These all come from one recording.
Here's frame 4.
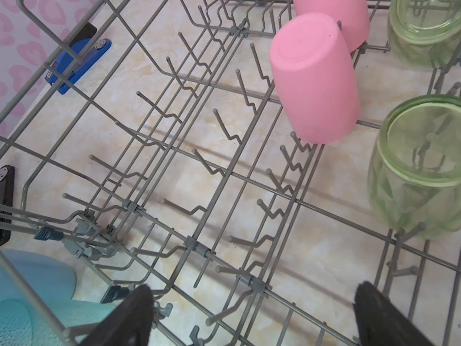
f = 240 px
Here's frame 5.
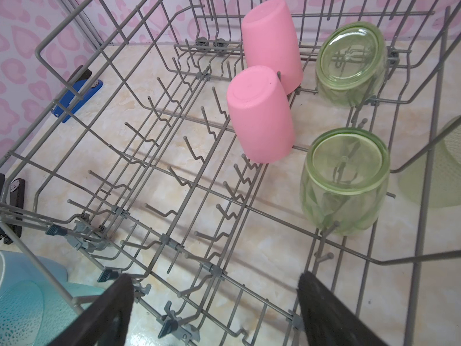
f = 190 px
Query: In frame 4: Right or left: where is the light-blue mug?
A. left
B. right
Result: A
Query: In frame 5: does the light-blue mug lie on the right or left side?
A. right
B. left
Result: B
